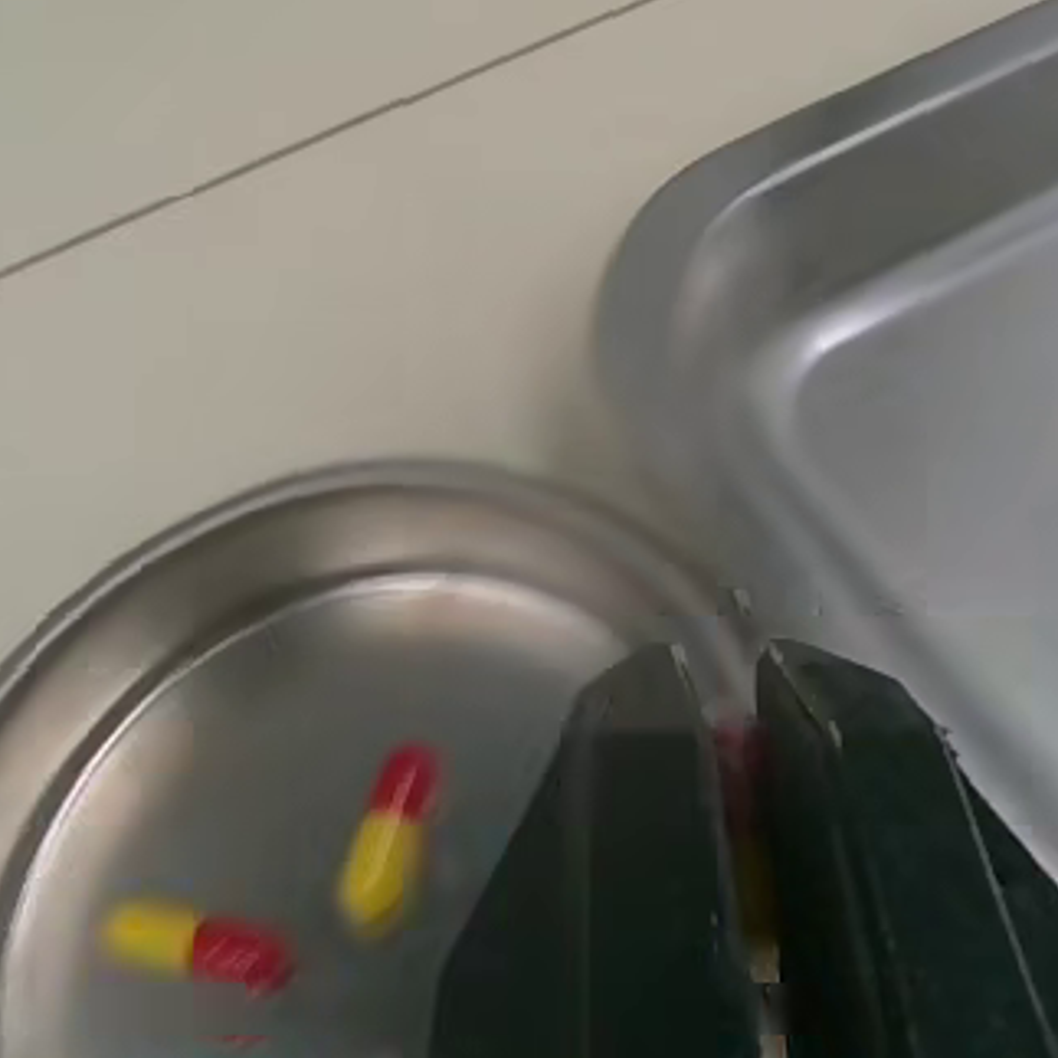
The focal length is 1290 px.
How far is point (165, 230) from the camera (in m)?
0.223
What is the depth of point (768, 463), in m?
0.187
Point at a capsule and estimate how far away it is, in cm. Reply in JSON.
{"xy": [384, 866], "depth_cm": 15.8}
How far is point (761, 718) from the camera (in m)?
0.095
